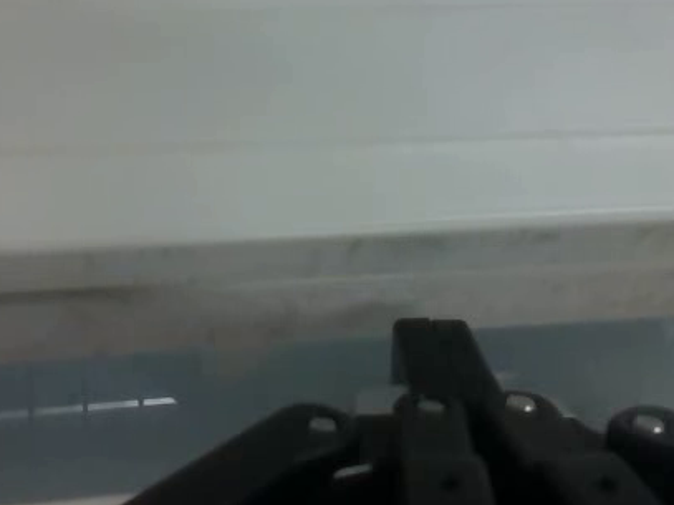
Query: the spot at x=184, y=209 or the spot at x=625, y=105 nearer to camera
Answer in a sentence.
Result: The spot at x=184, y=209 is nearer the lens.
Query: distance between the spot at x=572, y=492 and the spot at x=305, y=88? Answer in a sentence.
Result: I get 4.6 in.
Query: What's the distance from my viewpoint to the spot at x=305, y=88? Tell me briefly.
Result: 8.2 in.
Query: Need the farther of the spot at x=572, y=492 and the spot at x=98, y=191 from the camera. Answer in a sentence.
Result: The spot at x=98, y=191 is deeper.
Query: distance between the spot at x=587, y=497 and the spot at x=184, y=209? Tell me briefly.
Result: 4.0 in
